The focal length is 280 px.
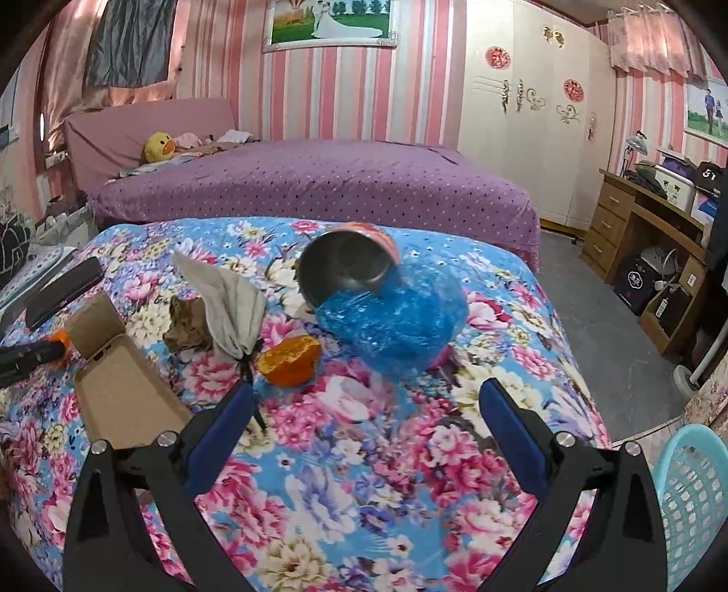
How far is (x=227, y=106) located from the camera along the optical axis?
2151mm

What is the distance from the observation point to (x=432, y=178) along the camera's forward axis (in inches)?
32.90

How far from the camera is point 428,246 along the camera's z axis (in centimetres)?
31.5

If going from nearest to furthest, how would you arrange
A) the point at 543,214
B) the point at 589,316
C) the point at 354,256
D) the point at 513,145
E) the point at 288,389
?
the point at 288,389 < the point at 354,256 < the point at 589,316 < the point at 513,145 < the point at 543,214

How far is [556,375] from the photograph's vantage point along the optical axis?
0.561ft

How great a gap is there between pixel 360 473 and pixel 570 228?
111.46 inches

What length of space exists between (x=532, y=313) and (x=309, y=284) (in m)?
0.207

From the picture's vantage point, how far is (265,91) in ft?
7.017

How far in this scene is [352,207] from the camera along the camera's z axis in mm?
853

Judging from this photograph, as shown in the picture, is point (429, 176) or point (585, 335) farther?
point (585, 335)

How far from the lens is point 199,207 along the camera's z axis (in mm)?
869

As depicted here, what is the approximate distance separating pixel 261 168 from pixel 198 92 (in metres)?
2.062

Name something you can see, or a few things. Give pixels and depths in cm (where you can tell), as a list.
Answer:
- orange peel (289, 360): 16.0 cm
- tipped pink bowl (351, 264): 19.7 cm
- turquoise basket (692, 501)

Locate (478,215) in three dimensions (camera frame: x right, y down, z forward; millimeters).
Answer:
(368, -270, 824)

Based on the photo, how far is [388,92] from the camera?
6.987 ft

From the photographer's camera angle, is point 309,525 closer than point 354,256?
Yes

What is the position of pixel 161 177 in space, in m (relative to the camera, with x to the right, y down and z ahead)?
(-0.921, -0.552, 0.938)

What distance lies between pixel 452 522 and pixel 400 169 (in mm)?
962
